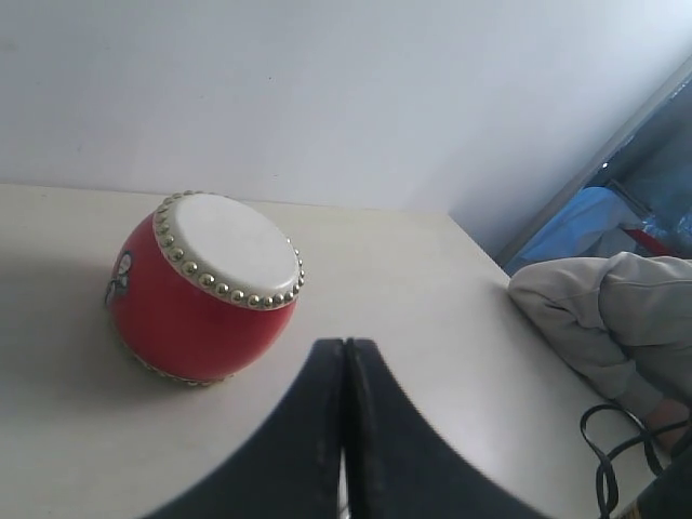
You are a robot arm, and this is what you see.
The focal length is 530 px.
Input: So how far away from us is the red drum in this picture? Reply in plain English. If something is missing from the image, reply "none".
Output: It's about 0.362 meters away.
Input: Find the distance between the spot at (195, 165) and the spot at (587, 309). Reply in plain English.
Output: Just about 0.650 meters.
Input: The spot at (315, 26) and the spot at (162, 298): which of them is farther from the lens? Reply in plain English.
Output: Probably the spot at (315, 26).
